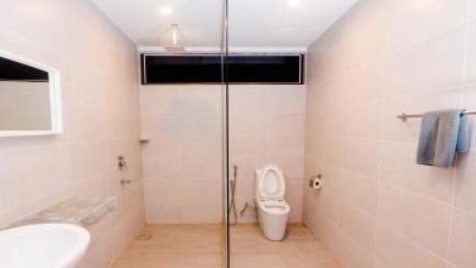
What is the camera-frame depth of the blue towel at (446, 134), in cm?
124.5
